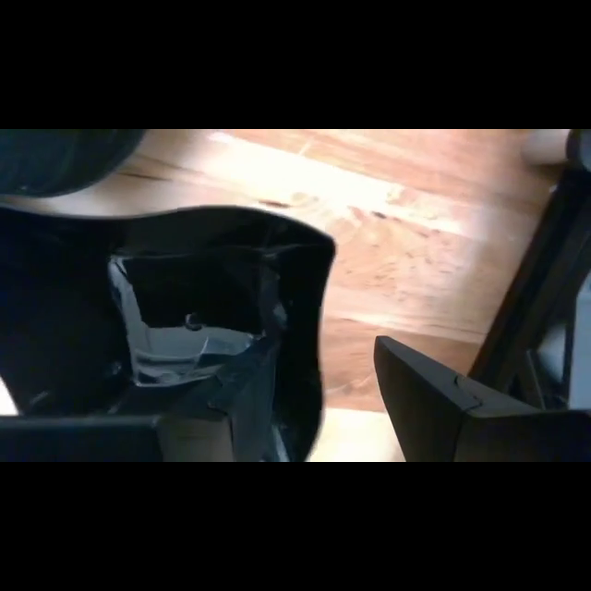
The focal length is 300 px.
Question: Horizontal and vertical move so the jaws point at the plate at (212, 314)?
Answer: Depth aside, aligning with the plate at (212, 314) needs a move of 4.4 centimetres to the left and 1.0 centimetres up.

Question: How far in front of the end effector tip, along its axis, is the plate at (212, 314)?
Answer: The approach-axis offset between the TCP and the plate at (212, 314) is 0.8 centimetres.

